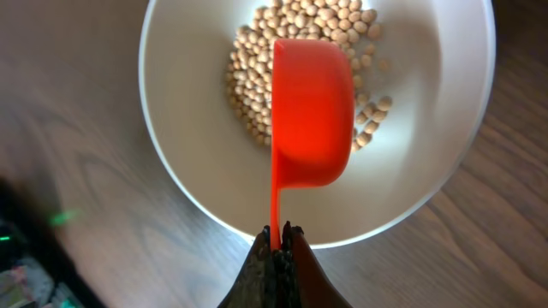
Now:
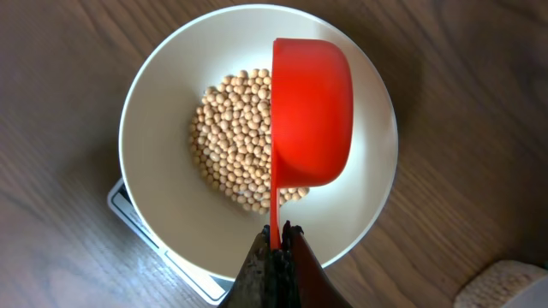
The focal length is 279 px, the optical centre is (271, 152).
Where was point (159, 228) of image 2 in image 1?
[192, 183]
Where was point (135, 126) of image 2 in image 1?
[157, 76]
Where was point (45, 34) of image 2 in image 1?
[109, 14]
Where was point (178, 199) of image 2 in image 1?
[216, 155]
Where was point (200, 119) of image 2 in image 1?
[236, 65]
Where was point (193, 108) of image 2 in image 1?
[226, 54]
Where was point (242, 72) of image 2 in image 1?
[275, 0]
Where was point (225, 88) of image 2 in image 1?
[258, 24]
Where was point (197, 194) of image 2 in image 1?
[239, 150]
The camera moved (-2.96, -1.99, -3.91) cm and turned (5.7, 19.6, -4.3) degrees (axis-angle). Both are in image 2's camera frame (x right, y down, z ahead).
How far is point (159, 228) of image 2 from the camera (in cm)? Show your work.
Match in image 1: (192, 183)
Lens distortion: small
Corrected for the turn = (192, 183) rotated by (-5.7, -19.6, 4.3) degrees = (66, 209)
Disparity in x = 66 - 159 = -93 px
Pixels from centre = 66 - 271 = -205 px
Depth = (focal length * move right - pixels from centre * move ahead) / disparity = (279 * (-2.96) - (-205) * (-3.91)) / (-93) = (-825.84 - 801.55) / (-93) = -1627.39 / (-93) = 17.5 cm
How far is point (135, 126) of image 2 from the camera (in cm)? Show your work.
Match in image 1: (157, 76)
Lens distortion: small
Corrected for the turn = (157, 76) rotated by (-5.7, -19.6, 4.3) degrees = (34, 77)
Disparity in x = 34 - 135 = -101 px
Pixels from centre = 34 - 271 = -237 px
Depth = (focal length * move right - pixels from centre * move ahead) / disparity = (279 * (-2.96) - (-237) * (-3.91)) / (-101) = (-825.84 - 926.67) / (-101) = -1752.51 / (-101) = 17.4 cm
